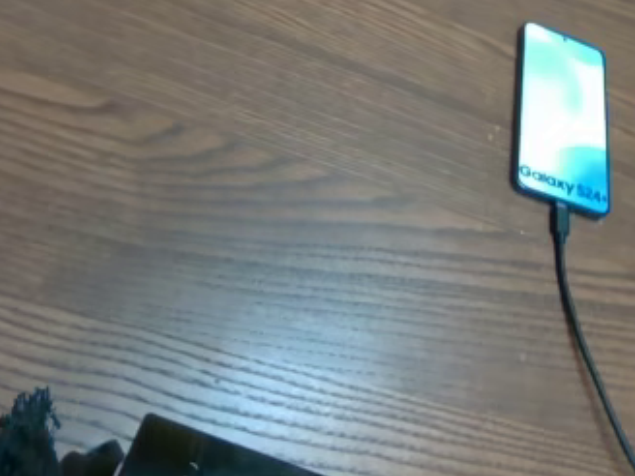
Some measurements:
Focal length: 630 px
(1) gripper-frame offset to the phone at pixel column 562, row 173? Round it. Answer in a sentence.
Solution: It's 14 cm right, 9 cm down and 34 cm forward in the gripper's frame.
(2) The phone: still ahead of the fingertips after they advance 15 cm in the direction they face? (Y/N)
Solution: Y
